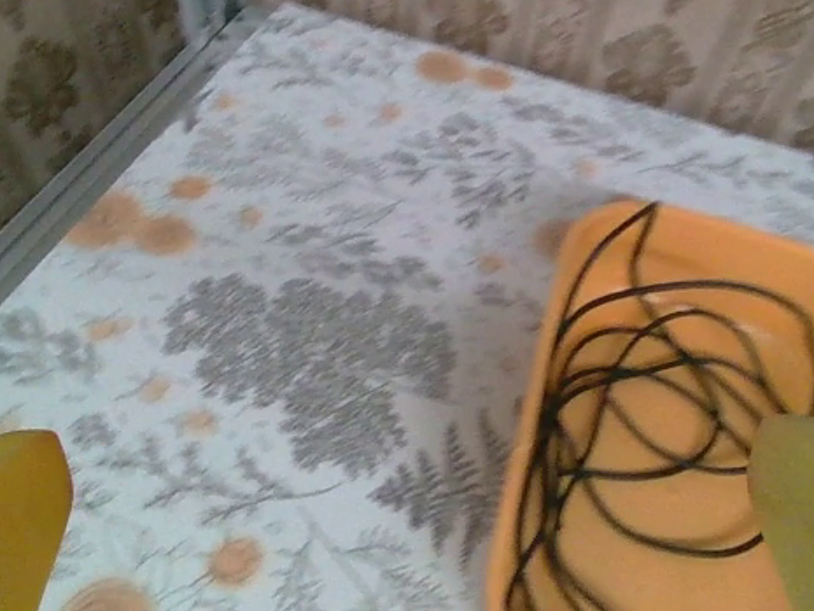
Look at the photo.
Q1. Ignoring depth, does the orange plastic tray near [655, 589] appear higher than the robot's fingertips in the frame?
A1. No.

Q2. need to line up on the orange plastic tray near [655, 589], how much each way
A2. For a straight-on approach to the orange plastic tray, shift the end effector 11.0 cm right and 20.1 cm down.

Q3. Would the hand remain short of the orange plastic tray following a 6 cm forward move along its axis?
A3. Yes

